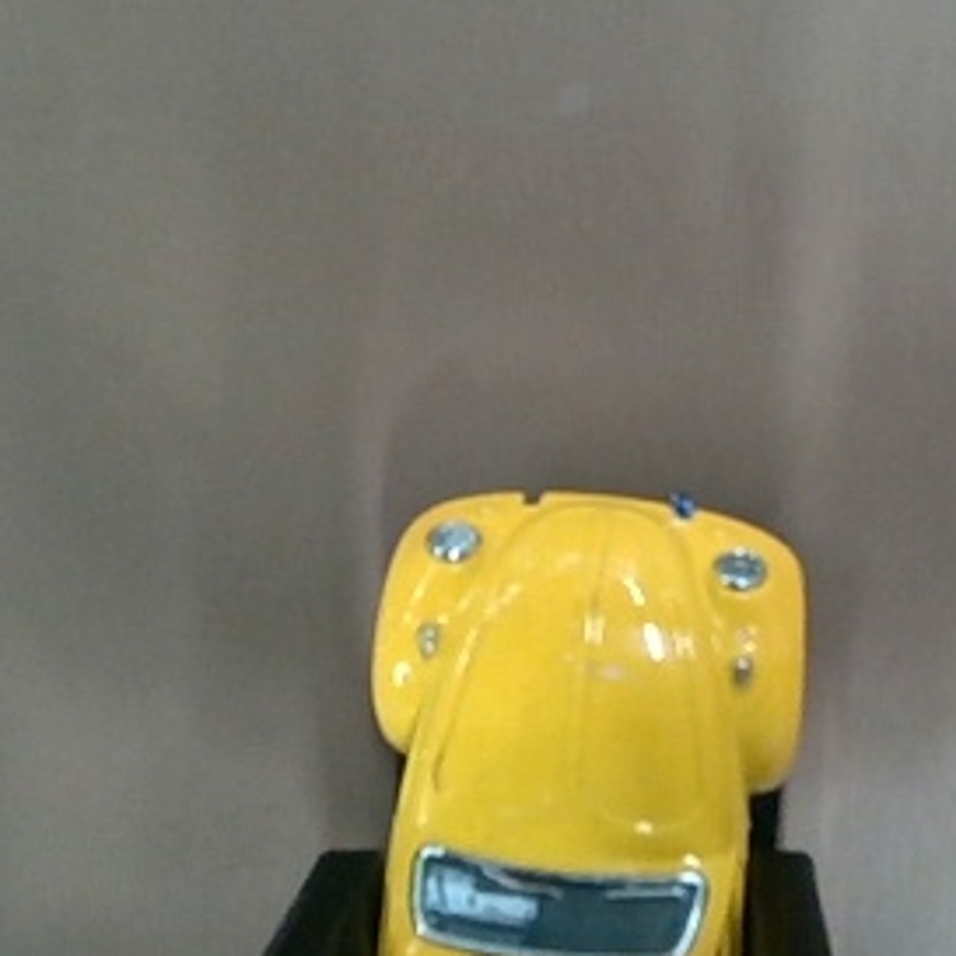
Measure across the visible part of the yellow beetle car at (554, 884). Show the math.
Real size ≈ 3.6 cm
Opposite edges: (388, 878), (741, 891)
Apparent size = √((741 − 388)² + (891 − 878)²) = 353 px
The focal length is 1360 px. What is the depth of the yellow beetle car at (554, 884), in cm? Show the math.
Distance from the camera = focal length × real size / apparent size = 1360 × 3.6 / 353 = 13.9 cm
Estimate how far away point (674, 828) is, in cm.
13.8
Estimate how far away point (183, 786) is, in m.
0.169
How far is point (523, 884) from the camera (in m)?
0.137
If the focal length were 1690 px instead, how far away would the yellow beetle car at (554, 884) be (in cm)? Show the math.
Distance from the camera = focal length × real size / apparent size = 1690 × 3.6 / 353 = 17.2 cm
